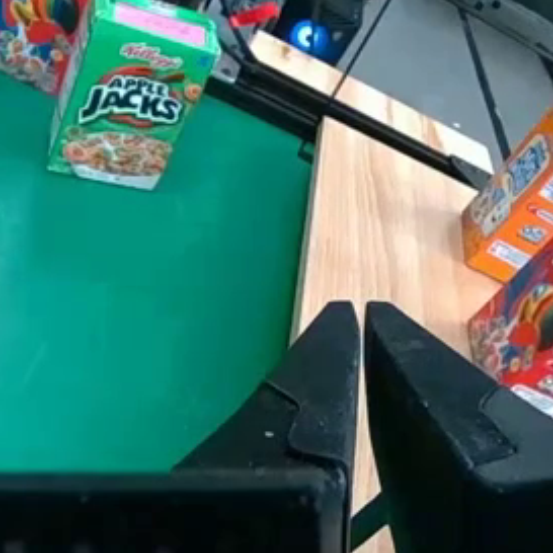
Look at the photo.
To tow the green cereal box seen at <140, 67> toward the nearer side edge of the picture, do you pull it right? Answer: no
To put the green cereal box seen at <140, 67> at the image centre by turning the camera, should the camera turn left or right? Answer: left
